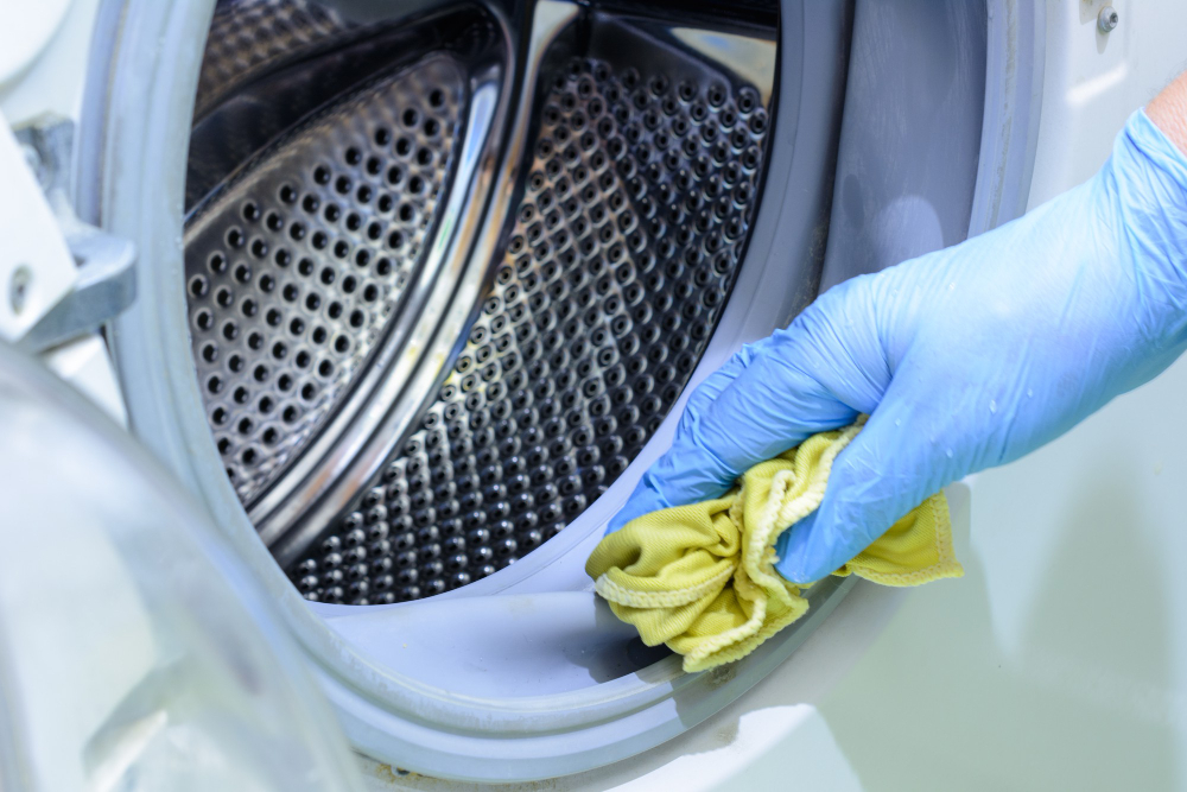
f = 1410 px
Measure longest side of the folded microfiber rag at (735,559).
6.1 inches
